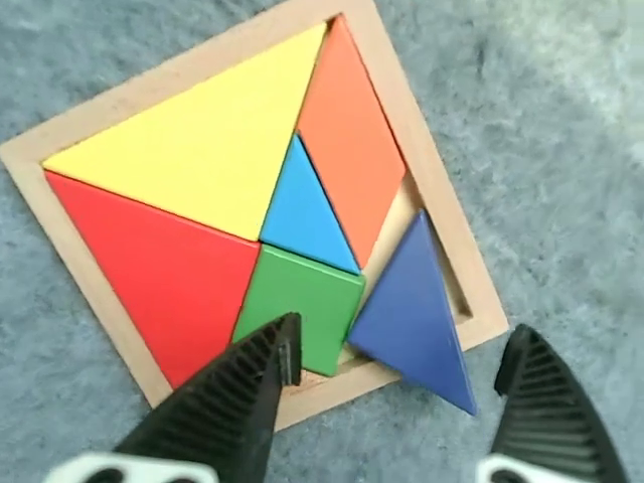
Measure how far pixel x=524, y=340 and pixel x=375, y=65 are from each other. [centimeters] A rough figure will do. Just about 9 centimeters.
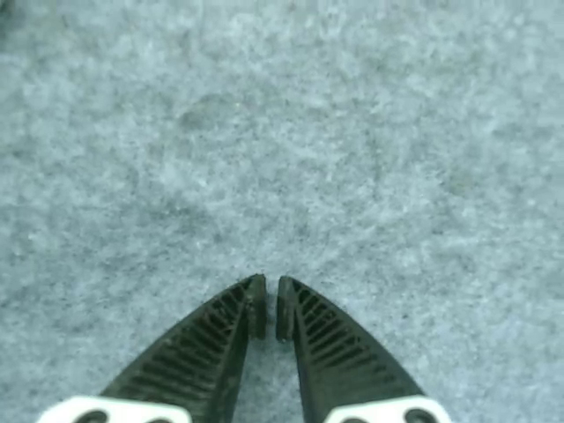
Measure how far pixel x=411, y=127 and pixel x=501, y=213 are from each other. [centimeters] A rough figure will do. Just about 4 centimeters.
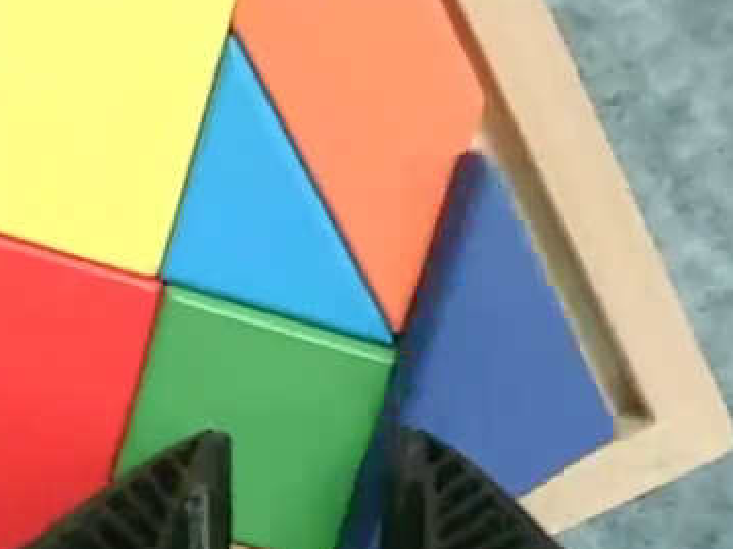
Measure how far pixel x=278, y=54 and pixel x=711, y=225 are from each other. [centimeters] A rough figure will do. Just about 7 centimeters.
